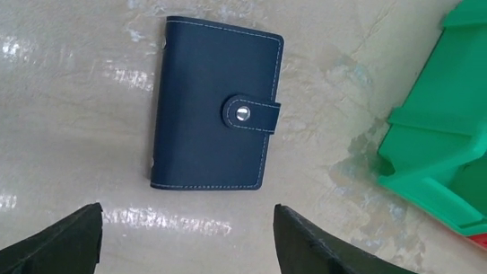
**In this wrist-cam shot, is the card holder at [219, 110] on the left or the right side of the fingers? Return JSON.**
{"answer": "right"}

**what's the side-to-side gap from the fingers to the green bin at [434, 146]
(in cm) Return JSON. Count right as positive.**
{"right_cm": 16.8}

**if the hand moves 4 cm straight ahead, does it still fall short of the card holder at [219, 110]
Return JSON.**
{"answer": true}

**How far does the hand need to go straight ahead to be even with the green bin at [434, 146] in cm? Return JSON.**
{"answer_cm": 8.3}

